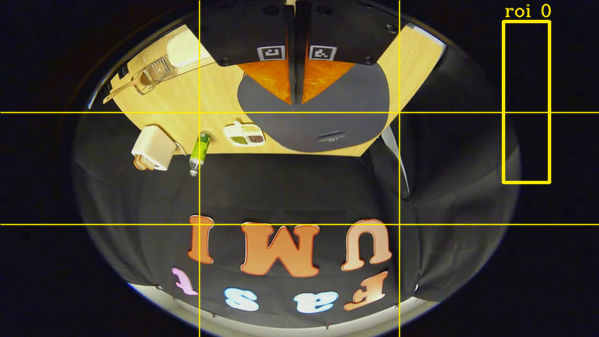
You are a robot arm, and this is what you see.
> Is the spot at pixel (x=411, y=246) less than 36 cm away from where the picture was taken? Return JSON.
{"answer": false}
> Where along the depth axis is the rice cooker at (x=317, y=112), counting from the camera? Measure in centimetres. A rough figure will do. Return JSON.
{"answer_cm": 21}
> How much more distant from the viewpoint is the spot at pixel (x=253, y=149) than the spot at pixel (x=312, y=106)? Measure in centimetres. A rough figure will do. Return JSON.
{"answer_cm": 53}
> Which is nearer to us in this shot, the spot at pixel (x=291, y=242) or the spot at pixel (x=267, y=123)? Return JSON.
{"answer": "spot at pixel (x=267, y=123)"}
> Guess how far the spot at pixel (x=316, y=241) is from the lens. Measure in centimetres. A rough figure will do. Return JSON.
{"answer_cm": 62}
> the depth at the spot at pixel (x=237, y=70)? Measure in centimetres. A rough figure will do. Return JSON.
{"answer_cm": 28}
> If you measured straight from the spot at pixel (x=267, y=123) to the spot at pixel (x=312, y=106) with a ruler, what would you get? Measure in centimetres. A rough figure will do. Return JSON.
{"answer_cm": 8}
